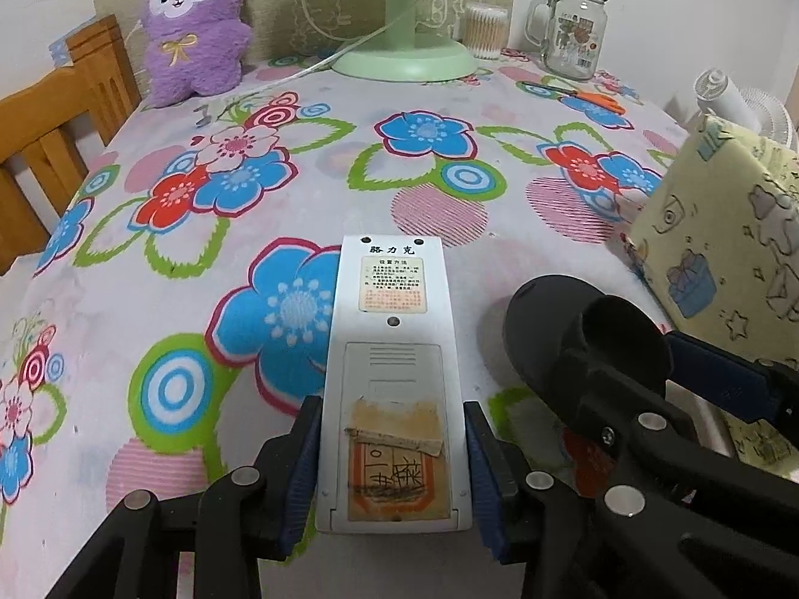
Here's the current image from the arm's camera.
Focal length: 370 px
(1) Judging by the image, how wide do you think the white remote control is? (in cm)
Solution: ~4.2 centimeters
(2) Along the viewing direction, how far away is the white remote control? (in cm)
Solution: ~11.6 centimeters
(3) how far apart the white remote control at pixel (x=394, y=373) and the purple plush at pixel (x=195, y=23)
(in cm)
Solution: ~41.7 centimeters
